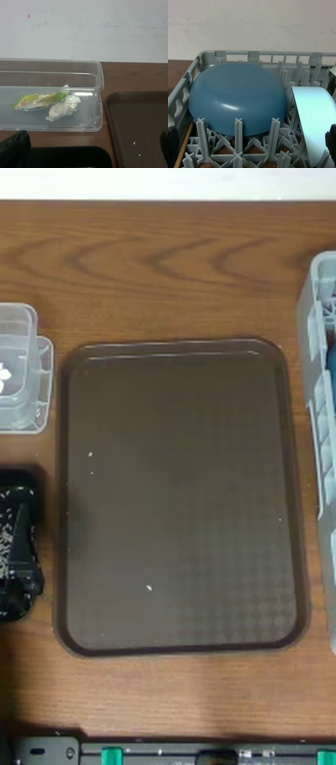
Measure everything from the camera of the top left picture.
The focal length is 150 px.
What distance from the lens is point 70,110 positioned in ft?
0.932

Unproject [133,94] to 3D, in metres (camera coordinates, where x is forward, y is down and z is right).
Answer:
(0.394, 0.028, 0.131)

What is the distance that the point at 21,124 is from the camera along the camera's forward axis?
1.028 ft

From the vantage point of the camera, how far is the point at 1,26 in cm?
55.8

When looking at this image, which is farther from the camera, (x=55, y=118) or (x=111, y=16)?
(x=111, y=16)

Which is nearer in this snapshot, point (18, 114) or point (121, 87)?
point (18, 114)

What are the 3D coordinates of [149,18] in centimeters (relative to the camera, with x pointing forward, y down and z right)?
(52.3, -23.6, 23.6)

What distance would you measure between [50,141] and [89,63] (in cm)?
18.7

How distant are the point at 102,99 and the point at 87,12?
1.045 ft

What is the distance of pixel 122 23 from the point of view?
0.536 metres

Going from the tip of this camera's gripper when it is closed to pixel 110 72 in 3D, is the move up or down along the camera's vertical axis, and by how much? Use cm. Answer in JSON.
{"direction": "up", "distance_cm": 7.4}

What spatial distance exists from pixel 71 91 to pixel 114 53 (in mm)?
387

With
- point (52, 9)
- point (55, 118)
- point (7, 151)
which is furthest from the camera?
point (52, 9)

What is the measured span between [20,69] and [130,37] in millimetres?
400

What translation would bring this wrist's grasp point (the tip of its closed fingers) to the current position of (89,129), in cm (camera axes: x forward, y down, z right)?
(20.7, 5.7, 0.5)

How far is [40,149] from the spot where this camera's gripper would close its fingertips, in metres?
0.170

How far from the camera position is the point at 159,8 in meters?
0.507

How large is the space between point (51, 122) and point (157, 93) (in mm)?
285

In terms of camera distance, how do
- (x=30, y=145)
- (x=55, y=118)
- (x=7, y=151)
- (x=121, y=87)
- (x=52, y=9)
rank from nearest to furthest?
(x=7, y=151)
(x=30, y=145)
(x=55, y=118)
(x=121, y=87)
(x=52, y=9)

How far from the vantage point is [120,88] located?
44.3 cm

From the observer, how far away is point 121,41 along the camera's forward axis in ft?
1.860

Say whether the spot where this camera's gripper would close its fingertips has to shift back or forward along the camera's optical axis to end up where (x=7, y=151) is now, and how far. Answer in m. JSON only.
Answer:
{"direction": "back", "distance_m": 0.021}

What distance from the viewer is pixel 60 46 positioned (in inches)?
22.99

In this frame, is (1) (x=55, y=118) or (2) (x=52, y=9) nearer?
(1) (x=55, y=118)

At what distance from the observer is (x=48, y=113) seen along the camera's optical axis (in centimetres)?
29.0

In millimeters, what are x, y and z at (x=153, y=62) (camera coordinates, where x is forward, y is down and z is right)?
(604, -89, 286)

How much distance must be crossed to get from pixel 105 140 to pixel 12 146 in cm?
23.5
